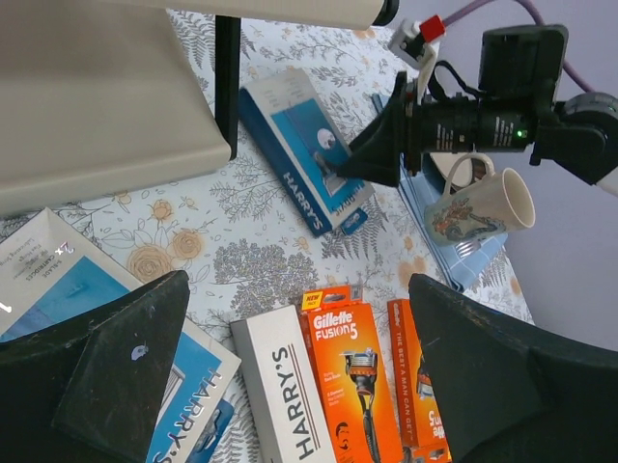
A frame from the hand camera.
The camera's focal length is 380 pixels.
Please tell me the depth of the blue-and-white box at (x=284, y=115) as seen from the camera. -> approximately 0.444 m
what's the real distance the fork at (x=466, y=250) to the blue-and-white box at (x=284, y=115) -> approximately 0.425 m
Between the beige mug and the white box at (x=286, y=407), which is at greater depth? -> the beige mug
